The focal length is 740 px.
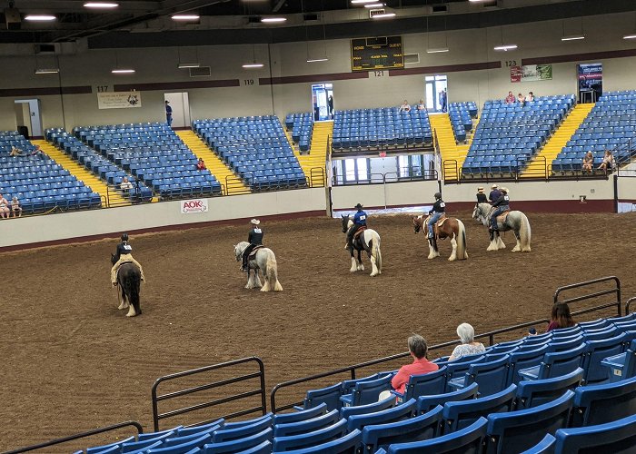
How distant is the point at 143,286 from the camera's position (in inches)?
765

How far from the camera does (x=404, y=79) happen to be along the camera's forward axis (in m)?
40.1

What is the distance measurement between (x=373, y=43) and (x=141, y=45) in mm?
12044

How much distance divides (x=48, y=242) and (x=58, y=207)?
148 cm

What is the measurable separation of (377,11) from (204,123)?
34.6 feet

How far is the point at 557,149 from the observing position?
109ft

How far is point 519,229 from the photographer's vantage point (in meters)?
20.9

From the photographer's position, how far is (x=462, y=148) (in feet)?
118

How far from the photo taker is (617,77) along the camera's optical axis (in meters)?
36.5

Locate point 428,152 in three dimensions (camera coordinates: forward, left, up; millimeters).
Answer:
(35656, -5346, 3586)

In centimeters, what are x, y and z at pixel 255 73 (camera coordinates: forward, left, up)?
(3991, 337, 835)

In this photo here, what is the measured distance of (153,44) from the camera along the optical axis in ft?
122

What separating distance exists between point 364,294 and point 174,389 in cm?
659

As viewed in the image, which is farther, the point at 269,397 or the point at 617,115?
the point at 617,115

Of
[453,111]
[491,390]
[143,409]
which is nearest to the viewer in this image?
[491,390]

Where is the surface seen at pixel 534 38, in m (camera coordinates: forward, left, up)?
(37.91, -11.16, 9.71)

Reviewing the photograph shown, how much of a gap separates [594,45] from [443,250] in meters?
20.2

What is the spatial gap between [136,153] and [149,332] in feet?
69.3

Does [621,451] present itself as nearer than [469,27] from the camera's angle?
Yes

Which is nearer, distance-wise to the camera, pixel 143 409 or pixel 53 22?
pixel 143 409

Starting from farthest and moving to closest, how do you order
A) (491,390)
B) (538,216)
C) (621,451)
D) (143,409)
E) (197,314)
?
(538,216) → (197,314) → (143,409) → (491,390) → (621,451)

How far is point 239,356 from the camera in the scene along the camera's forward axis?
41.7 feet

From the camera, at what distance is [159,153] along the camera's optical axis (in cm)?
3491
